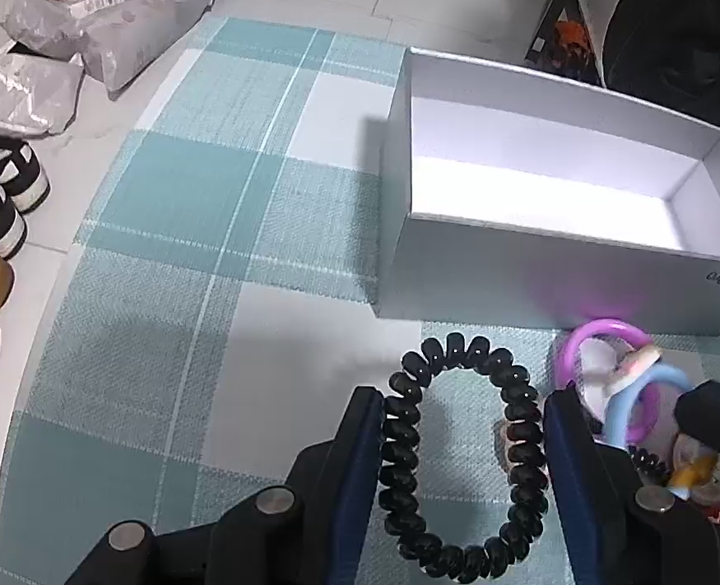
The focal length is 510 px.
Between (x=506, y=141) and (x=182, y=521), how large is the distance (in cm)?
21.8

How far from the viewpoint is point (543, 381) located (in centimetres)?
19.4

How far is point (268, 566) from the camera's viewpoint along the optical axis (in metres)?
0.065

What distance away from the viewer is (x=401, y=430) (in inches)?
4.39

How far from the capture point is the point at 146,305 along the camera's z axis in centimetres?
18.9

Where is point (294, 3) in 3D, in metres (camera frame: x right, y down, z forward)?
(-0.185, -0.677, 1.064)

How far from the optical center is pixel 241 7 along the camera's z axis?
103.1 cm

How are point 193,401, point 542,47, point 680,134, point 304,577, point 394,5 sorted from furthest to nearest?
point 394,5
point 542,47
point 680,134
point 193,401
point 304,577

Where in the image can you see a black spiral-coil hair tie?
[463,453]

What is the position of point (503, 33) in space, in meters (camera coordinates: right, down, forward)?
(0.337, -0.658, 1.126)

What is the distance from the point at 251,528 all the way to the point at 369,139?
215mm

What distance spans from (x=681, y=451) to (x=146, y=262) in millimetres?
228

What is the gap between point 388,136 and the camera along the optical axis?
22.1 centimetres

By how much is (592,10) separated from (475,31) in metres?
0.321

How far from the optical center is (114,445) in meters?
0.160

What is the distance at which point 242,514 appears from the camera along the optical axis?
7.5 centimetres

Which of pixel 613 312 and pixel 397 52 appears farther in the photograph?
pixel 397 52

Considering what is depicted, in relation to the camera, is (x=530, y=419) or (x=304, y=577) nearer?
(x=304, y=577)
